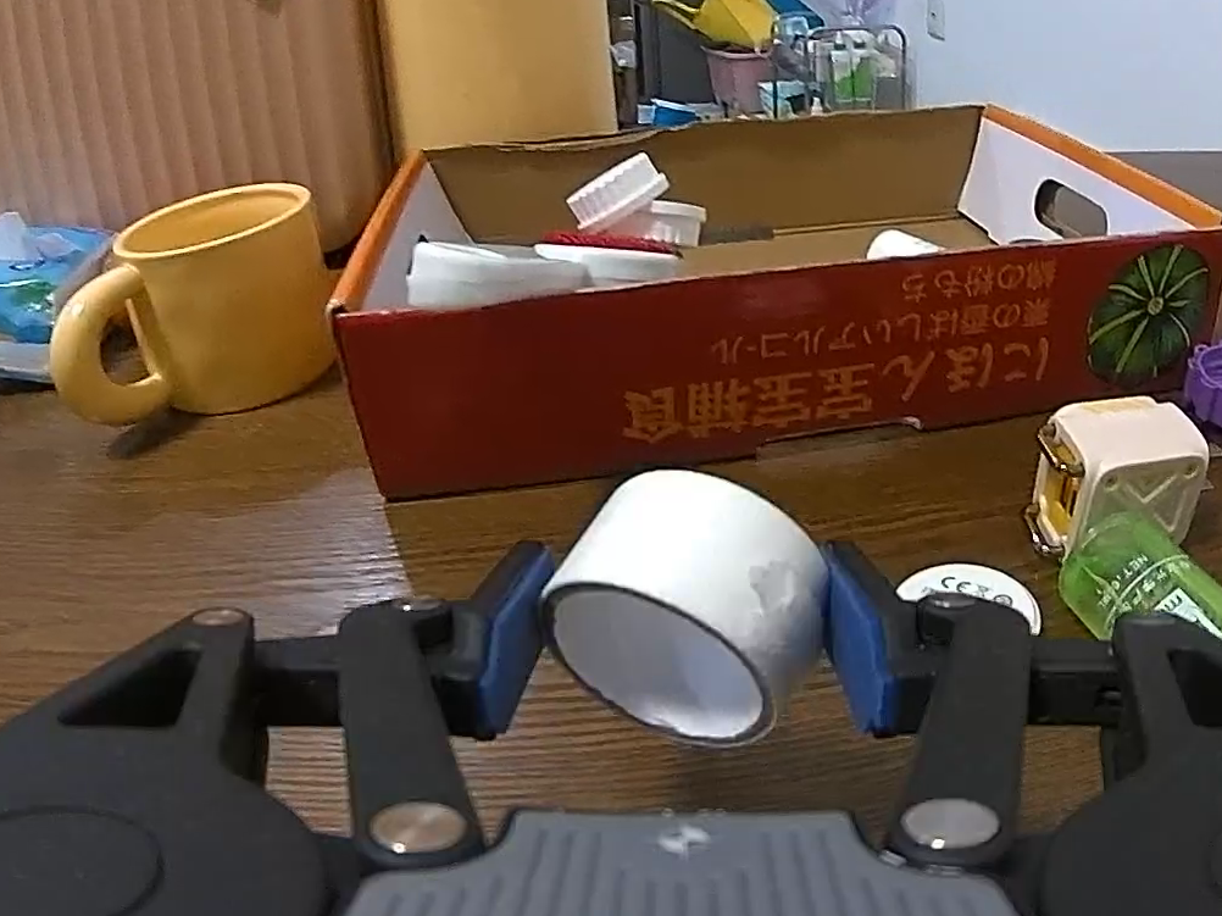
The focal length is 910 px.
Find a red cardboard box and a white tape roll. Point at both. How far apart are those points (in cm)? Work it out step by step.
Red cardboard box: at (777, 365), depth ≈ 29.5 cm
White tape roll: at (692, 599), depth ≈ 12.2 cm
Gap across the image ≈ 3.9 cm
Depth gap = 29.5 - 12.2 = 17.3 cm
Straight-line distance = √(gap across the image² + depth gap²) = √(3.9² + 17.3²) = 17.7 cm
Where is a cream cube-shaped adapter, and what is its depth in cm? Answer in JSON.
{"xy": [1123, 483], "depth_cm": 23.1}
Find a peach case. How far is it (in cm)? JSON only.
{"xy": [143, 61], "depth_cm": 43.6}
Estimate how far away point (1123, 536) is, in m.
0.215
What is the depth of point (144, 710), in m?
0.078
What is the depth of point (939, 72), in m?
1.878
